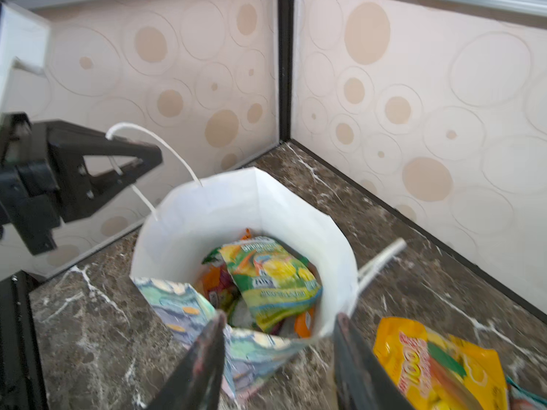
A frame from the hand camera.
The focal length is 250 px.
Mirror the photo across its vertical centre line. From the yellow packet at (x=437, y=367), which way is the orange packet at (x=212, y=287) now, right or left?
right
In the camera's view, shifting the gripper which way, left or right, would narrow the sideways gap to the orange packet at (x=212, y=287)?
left
After a quarter turn to the right, which edge would the yellow packet at (x=437, y=367) be closer to, the bottom or top?
bottom
